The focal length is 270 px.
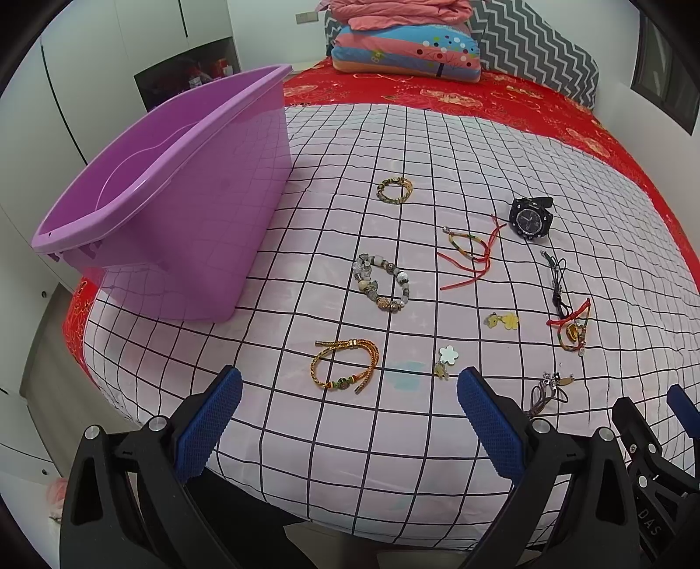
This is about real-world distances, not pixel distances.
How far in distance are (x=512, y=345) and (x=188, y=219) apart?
1.020 feet

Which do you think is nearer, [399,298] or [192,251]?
[192,251]

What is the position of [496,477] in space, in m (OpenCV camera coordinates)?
(0.130, 0.164, 0.170)

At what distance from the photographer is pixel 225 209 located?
0.716 feet

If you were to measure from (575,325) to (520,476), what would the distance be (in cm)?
27.8

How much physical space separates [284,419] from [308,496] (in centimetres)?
7.8

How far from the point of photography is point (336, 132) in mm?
483

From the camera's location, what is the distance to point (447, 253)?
30.4 cm

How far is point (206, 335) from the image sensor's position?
260 millimetres

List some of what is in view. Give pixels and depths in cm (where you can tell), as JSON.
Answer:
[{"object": "black watch", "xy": [530, 218], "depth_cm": 30.0}, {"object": "red-cord bracelet", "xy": [470, 254]}, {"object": "purple tub", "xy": [197, 210], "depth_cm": 17.5}, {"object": "gridded sheet", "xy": [306, 420], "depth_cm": 21.2}, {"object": "beaded bracelet", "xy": [383, 282]}, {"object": "orange braided bracelet", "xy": [346, 366]}]

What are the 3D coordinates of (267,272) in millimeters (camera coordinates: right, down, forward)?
(-96, -23, 297)

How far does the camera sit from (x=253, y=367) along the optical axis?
238 mm

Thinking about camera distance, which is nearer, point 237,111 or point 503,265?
point 237,111

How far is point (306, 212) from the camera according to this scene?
34.5 cm

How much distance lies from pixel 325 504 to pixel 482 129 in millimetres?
755

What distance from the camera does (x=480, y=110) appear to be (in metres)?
0.61

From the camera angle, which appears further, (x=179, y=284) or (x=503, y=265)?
(x=503, y=265)

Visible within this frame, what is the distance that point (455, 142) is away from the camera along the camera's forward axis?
462 millimetres
